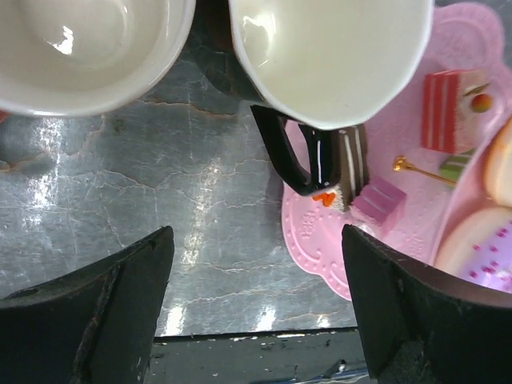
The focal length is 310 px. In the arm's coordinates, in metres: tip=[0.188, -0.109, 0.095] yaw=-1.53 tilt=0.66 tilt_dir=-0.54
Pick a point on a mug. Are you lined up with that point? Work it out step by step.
Mug: pixel (77, 58)
Spot straight below the gripper: (209, 184)
Gap right in the image ≈ -0.071 m
Gap up in the image ≈ 0.082 m
Image right, in the arm's axes = (cos(yaw), sin(yaw)) = (cos(-1.53), sin(-1.53)) = (0.041, -0.999)
Image up, in the arm's axes = (-sin(yaw), cos(yaw)) = (0.999, 0.041)
Move = gap right * image right + gap up * image up = -0.071 * (0.041, -0.999) + 0.082 * (0.999, 0.041) = (0.079, 0.074) m
New position = tip + move = (0.188, -0.109) + (0.079, 0.074) = (0.267, -0.035) m
Distance to move = sqrt(0.079^2 + 0.074^2) = 0.108 m
Lined up (within 0.02 m)? 0.108 >= 0.02, so no
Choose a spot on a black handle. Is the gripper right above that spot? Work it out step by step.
Black handle: pixel (322, 143)
Spot straight below the gripper: (209, 184)
Gap right in the image ≈ 0.024 m
Gap up in the image ≈ 0.044 m
Image right, in the arm's axes = (cos(yaw), sin(yaw)) = (cos(-1.53), sin(-1.53)) = (0.041, -0.999)
Image up, in the arm's axes = (-sin(yaw), cos(yaw)) = (0.999, 0.041)
Move = gap right * image right + gap up * image up = 0.024 * (0.041, -0.999) + 0.044 * (0.999, 0.041) = (0.045, -0.022) m
New position = tip + move = (0.188, -0.109) + (0.045, -0.022) = (0.233, -0.131) m
Distance to move = sqrt(0.045^2 + (-0.022)^2) = 0.050 m
Lined up (within 0.02 m)? 0.050 >= 0.02, so no
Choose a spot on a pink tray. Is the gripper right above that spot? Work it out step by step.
Pink tray: pixel (468, 36)
Spot straight below the gripper: (209, 184)
Gap right in the image ≈ 0.216 m
Gap up in the image ≈ 0.106 m
Image right, in the arm's axes = (cos(yaw), sin(yaw)) = (cos(-1.53), sin(-1.53)) = (0.041, -0.999)
Image up, in the arm's axes = (-sin(yaw), cos(yaw)) = (0.999, 0.041)
Move = gap right * image right + gap up * image up = 0.216 * (0.041, -0.999) + 0.106 * (0.999, 0.041) = (0.115, -0.211) m
New position = tip + move = (0.188, -0.109) + (0.115, -0.211) = (0.303, -0.320) m
Distance to move = sqrt(0.115^2 + (-0.211)^2) = 0.240 m
Lined up (within 0.02 m)? 0.240 >= 0.02, so no
